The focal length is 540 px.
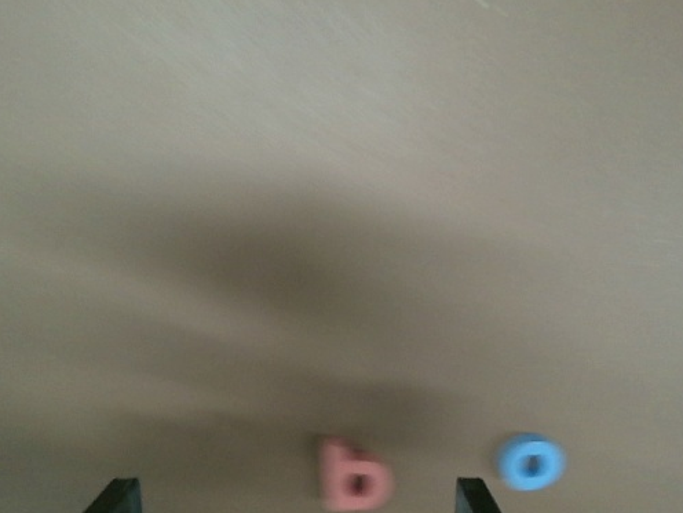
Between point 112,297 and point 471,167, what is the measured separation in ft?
0.48

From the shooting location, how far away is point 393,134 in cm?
20.1

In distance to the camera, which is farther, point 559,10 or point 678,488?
point 678,488

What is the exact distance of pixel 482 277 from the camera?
8.51 inches

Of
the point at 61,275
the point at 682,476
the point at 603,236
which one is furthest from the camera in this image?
the point at 682,476

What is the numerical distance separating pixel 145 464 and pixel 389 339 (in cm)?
11.4

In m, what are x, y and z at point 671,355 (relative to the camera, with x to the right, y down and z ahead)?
(0.145, 0.043, 0.233)

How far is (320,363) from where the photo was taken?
21.6cm

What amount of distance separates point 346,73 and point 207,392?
13.4 centimetres

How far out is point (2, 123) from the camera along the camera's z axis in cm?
18.6

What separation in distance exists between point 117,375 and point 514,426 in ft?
0.55

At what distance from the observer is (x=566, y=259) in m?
0.22

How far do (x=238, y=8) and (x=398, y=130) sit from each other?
0.229 ft

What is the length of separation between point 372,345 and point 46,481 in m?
0.15

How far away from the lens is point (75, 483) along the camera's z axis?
0.21m

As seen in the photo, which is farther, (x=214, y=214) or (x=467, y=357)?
(x=467, y=357)

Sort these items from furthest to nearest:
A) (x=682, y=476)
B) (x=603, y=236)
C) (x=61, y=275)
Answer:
(x=682, y=476) > (x=603, y=236) > (x=61, y=275)

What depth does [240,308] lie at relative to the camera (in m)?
0.21

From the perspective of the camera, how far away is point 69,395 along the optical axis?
0.679 ft

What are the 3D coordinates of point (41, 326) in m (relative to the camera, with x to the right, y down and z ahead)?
(-0.115, 0.027, 0.201)

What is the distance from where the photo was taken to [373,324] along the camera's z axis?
215mm

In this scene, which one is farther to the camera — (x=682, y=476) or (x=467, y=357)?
(x=682, y=476)

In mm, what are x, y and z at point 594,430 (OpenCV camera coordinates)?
(114, 78, 236)
